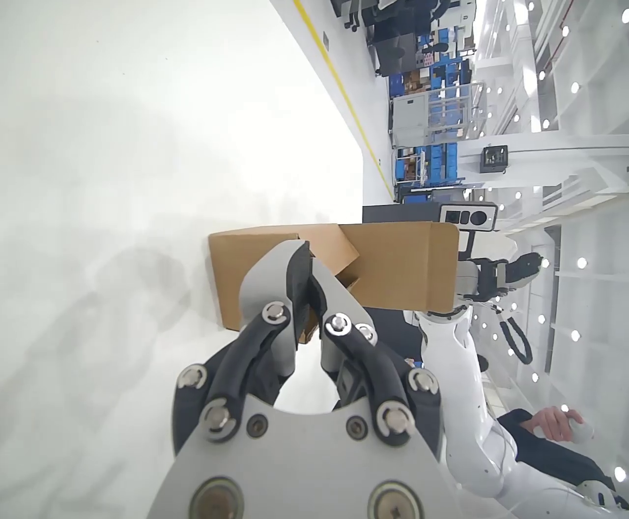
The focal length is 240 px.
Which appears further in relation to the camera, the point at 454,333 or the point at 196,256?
the point at 454,333

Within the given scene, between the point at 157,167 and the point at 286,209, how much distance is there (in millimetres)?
162

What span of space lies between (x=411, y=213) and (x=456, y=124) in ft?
19.653

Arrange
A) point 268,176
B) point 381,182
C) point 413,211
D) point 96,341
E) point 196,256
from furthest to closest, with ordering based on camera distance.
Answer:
point 381,182, point 413,211, point 268,176, point 196,256, point 96,341

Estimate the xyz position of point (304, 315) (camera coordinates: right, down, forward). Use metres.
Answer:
(-0.001, 0.026, 0.114)

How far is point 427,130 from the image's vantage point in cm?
547.5

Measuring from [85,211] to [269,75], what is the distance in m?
0.237

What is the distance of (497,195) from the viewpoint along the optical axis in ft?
21.364

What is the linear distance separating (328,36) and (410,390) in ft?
9.677

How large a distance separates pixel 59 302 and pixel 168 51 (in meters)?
0.167

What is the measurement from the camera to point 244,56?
212 mm

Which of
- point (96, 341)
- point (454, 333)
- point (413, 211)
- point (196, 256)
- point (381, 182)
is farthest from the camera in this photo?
point (381, 182)

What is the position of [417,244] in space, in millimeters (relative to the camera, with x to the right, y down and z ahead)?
(91, -15, 193)

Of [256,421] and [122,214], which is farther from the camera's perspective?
[122,214]

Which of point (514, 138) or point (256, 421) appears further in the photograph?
point (514, 138)

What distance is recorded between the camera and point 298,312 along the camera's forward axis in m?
0.103

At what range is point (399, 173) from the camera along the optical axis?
6837 mm

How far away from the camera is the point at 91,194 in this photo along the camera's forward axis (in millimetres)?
114

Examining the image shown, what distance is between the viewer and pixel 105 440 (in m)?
0.118

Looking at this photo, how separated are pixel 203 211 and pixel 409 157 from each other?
7654 millimetres

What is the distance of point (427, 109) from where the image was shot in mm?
5246

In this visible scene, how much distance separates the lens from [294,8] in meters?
1.519

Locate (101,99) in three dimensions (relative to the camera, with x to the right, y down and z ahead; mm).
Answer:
(-109, -86, 114)
